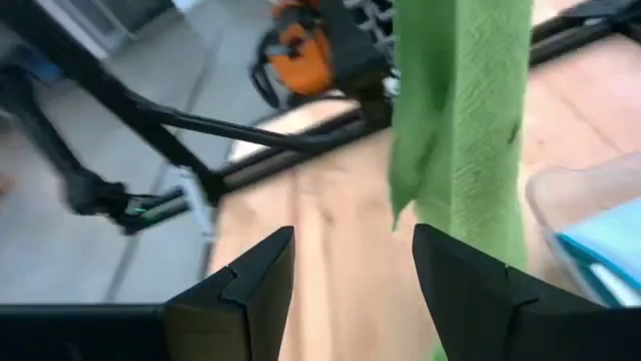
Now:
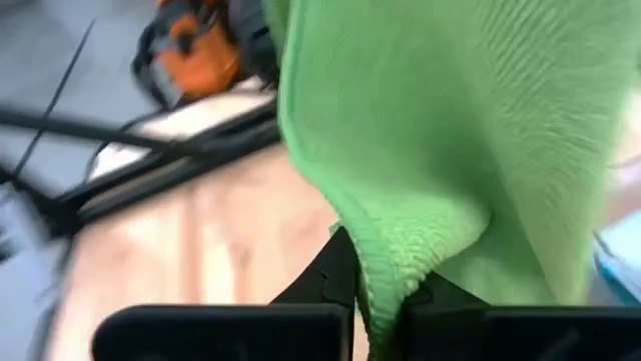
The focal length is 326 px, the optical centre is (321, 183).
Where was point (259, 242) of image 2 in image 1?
[340, 212]
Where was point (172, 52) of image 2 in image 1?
[283, 56]
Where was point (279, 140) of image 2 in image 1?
[359, 138]
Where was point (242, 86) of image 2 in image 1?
[336, 94]
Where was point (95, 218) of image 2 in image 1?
[232, 190]
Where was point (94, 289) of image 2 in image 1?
[233, 236]
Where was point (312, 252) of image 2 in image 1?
[376, 221]
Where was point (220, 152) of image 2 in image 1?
[316, 147]
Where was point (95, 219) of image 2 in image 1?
[232, 191]
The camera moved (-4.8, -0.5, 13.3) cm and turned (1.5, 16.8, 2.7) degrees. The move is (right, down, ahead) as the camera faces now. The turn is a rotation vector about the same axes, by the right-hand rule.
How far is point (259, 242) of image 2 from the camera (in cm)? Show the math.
Match in image 1: (340, 212)
Lens distortion: small
Corrected for the turn = (340, 212) rotated by (-1.5, -16.8, -2.7) degrees = (245, 223)
Disparity in y = 223 - 242 = -19 px
Pixels from centre = 223 - 183 = 40 px
Depth = (focal length · move down - pixels from centre · move ahead) / disparity = (326 · (-0.5) - 40 · 13.3) / (-19) = (-163 - 532) / (-19) = -695 / (-19) = 36.6 cm
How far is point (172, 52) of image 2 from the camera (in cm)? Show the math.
Match in image 1: (283, 56)
Lens distortion: small
Corrected for the turn = (283, 56) rotated by (-1.5, -16.8, -2.7) degrees = (174, 60)
Disparity in y = 60 - 52 = 8 px, too small to triangulate
Depth ≈ 180.6 cm
